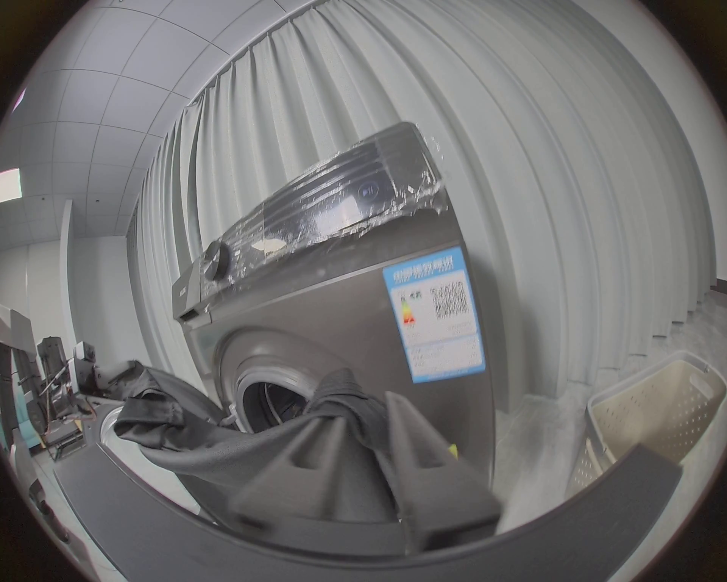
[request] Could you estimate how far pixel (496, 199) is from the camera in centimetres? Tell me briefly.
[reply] In this image, the depth of pixel (496, 199) is roughly 61.9 centimetres.
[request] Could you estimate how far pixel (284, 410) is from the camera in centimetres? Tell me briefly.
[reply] In this image, the depth of pixel (284, 410) is roughly 44.6 centimetres.
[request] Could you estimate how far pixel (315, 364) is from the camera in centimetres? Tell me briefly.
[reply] In this image, the depth of pixel (315, 364) is roughly 22.2 centimetres.
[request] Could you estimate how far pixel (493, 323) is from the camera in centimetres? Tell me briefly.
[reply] In this image, the depth of pixel (493, 323) is roughly 63.1 centimetres.
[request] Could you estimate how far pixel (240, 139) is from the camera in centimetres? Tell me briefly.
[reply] In this image, the depth of pixel (240, 139) is roughly 87.7 centimetres.
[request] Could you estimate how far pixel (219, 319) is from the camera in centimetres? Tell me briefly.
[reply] In this image, the depth of pixel (219, 319) is roughly 27.3 centimetres.
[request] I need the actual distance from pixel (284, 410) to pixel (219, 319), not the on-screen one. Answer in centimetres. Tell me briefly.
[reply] The distance of pixel (284, 410) from pixel (219, 319) is about 32.0 centimetres.
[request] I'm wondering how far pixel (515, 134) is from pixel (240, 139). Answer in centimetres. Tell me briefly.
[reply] A straight line from pixel (240, 139) to pixel (515, 134) would be 138.9 centimetres long.
